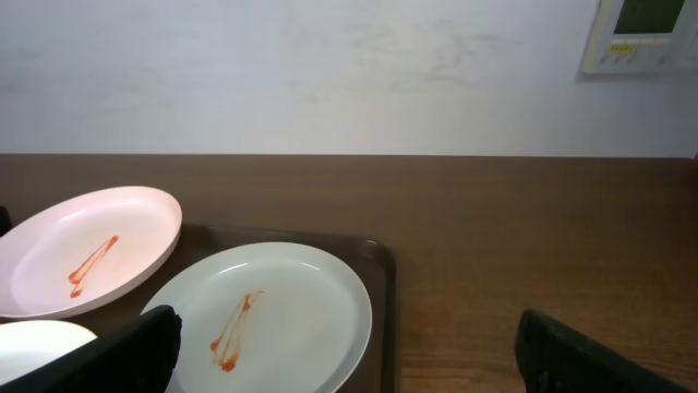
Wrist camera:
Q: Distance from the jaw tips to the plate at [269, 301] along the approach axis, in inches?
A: 7.1
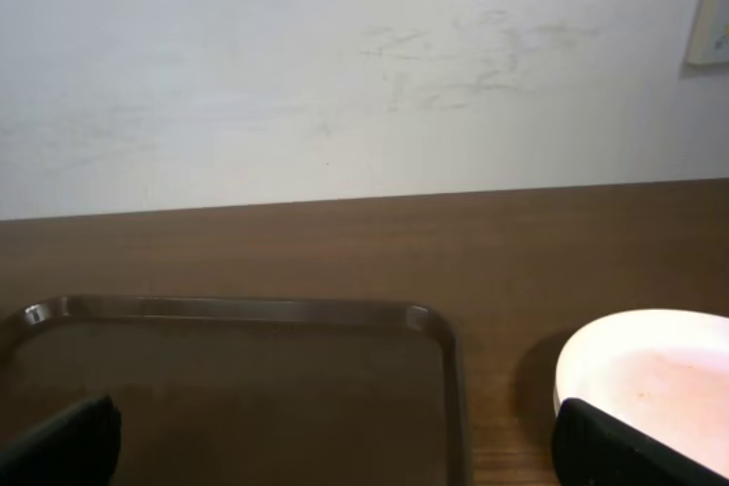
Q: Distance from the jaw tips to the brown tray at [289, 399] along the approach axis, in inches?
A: 7.1
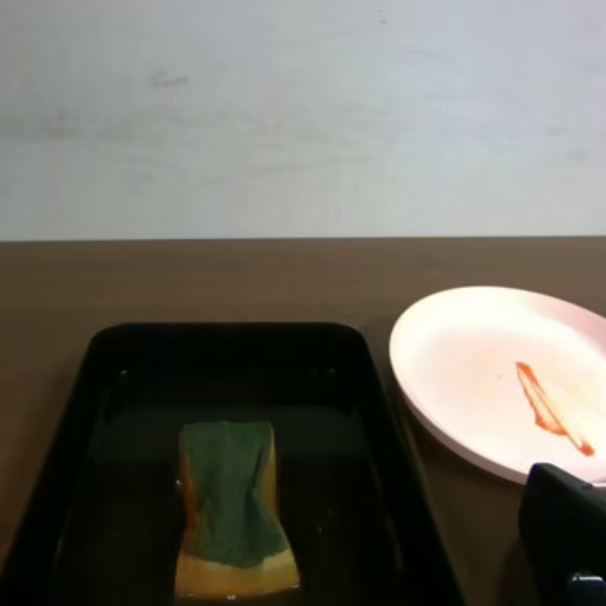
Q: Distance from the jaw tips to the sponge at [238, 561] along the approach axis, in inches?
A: 3.9
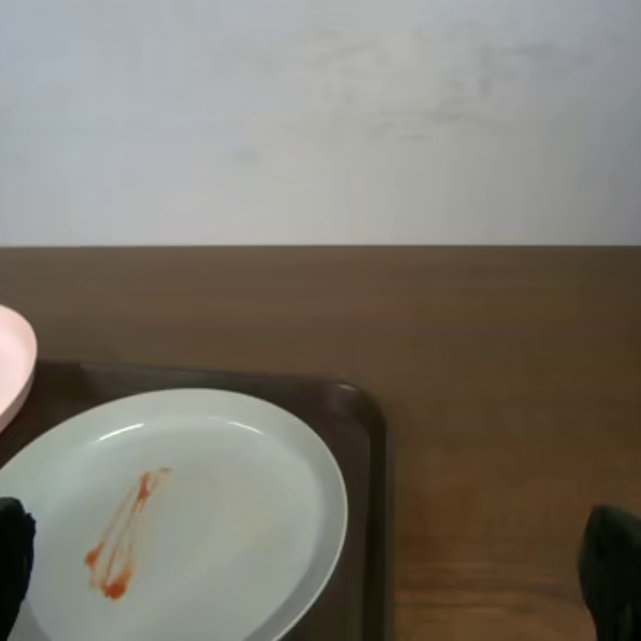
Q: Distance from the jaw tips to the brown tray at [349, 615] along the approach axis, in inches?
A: 4.3
